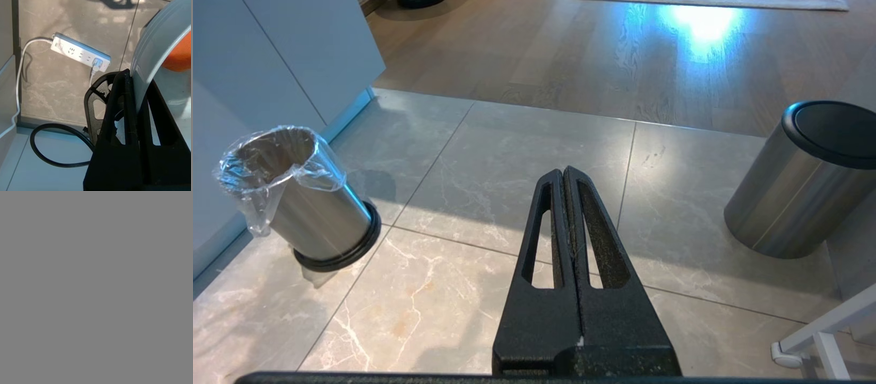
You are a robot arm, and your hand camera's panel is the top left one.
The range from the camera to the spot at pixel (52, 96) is 0.936 metres.
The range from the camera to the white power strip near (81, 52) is 0.768 metres.
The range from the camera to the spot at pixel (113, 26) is 0.730 metres.
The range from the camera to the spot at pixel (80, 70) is 0.847 metres.
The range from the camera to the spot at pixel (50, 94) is 0.931 metres.
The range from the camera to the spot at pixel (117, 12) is 0.702 metres.
